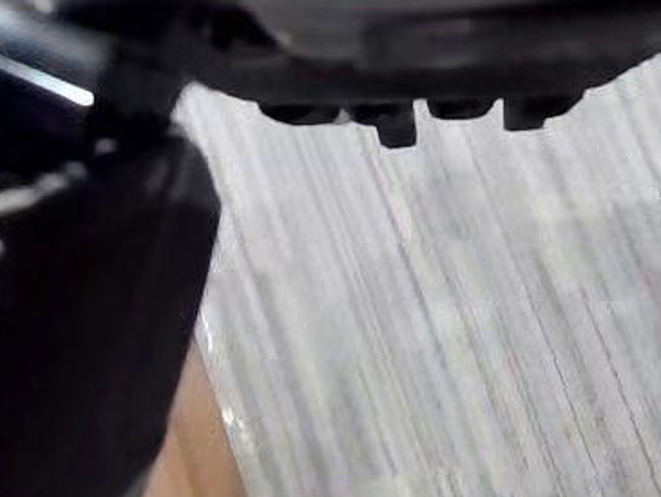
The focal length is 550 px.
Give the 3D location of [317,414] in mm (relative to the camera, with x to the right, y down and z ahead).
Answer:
(-19, 278, 937)

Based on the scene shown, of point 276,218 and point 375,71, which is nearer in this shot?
point 375,71

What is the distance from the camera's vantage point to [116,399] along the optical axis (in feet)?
0.208

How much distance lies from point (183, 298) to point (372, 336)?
792 mm

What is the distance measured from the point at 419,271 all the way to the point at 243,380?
1.407ft

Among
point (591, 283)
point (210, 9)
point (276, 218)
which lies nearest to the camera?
point (210, 9)

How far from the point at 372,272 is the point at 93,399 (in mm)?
770

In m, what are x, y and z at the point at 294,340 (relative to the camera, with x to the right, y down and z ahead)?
(-0.059, 0.154, 0.936)

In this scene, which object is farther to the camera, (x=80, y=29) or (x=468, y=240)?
(x=468, y=240)

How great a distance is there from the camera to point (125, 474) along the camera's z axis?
0.071 m

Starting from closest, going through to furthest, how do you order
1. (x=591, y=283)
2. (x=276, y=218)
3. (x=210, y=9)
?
(x=210, y=9) < (x=591, y=283) < (x=276, y=218)

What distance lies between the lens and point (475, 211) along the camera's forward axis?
716 mm

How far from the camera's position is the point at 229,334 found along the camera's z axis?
102.6 cm

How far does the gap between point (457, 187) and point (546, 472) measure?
1.300 ft

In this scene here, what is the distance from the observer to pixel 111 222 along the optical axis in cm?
5.5

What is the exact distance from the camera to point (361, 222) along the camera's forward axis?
81.9 cm

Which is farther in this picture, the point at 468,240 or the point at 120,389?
the point at 468,240

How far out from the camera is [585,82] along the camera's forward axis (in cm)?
7.1

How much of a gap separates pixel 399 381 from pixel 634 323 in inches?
13.54

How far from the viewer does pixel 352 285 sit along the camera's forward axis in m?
0.849

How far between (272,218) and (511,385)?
17.68 inches

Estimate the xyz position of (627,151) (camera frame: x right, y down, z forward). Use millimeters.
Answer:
(337, -109, 598)

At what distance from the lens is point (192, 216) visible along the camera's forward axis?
6.7cm
